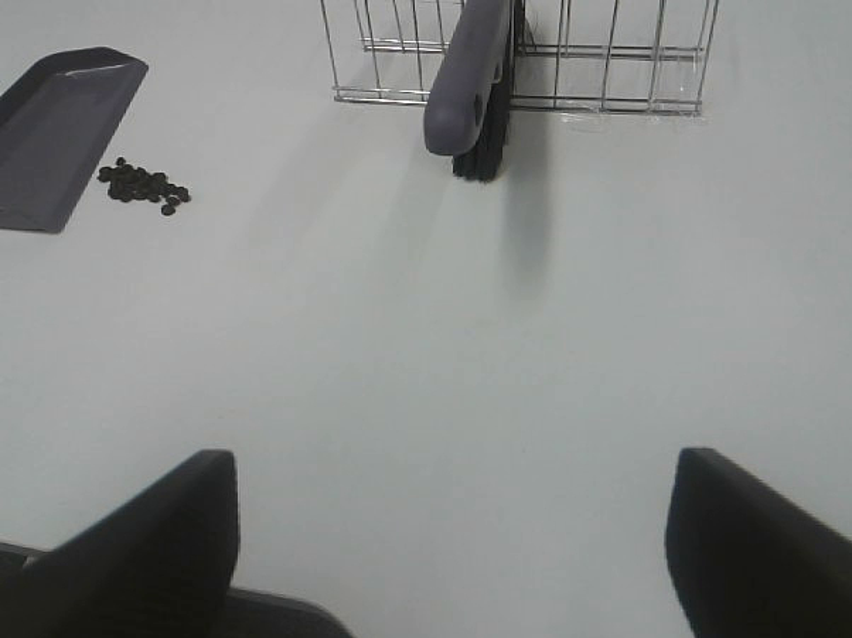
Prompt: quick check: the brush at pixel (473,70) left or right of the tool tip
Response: right

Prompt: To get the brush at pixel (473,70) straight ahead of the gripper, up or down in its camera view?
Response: up

